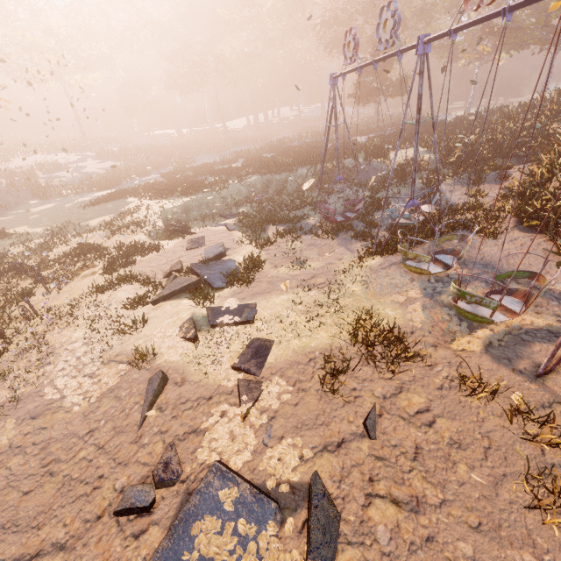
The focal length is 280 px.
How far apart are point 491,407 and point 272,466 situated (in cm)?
401

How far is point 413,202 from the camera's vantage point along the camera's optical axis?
983 cm

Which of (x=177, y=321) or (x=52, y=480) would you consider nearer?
(x=52, y=480)

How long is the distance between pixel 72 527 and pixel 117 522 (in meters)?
0.76

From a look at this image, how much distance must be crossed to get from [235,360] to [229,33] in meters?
63.6

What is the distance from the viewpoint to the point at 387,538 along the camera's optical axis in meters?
3.76

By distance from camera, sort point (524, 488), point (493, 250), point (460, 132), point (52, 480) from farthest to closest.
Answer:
point (460, 132) > point (493, 250) > point (52, 480) > point (524, 488)

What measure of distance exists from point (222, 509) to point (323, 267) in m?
7.65

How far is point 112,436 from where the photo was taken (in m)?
5.75

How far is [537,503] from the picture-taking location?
364 centimetres

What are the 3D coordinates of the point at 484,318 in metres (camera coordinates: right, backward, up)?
(4.58, -6.31, -0.86)

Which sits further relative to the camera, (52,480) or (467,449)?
(52,480)

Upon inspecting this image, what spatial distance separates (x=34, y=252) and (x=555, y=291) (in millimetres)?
23227

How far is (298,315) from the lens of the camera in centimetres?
818

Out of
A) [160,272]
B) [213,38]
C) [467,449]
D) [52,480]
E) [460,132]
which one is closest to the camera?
[467,449]

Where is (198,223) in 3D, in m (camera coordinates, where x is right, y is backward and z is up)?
(-5.23, -17.91, 3.67)

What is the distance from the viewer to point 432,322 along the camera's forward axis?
7.36 metres

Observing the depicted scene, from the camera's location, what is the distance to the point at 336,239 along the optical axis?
12.8 m

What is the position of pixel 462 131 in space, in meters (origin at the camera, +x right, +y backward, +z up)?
(15.85, -24.44, 13.02)

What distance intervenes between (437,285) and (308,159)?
1754 centimetres

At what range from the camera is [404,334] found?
6.86 meters

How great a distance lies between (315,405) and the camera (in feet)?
18.4

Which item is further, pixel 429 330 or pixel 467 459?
pixel 429 330
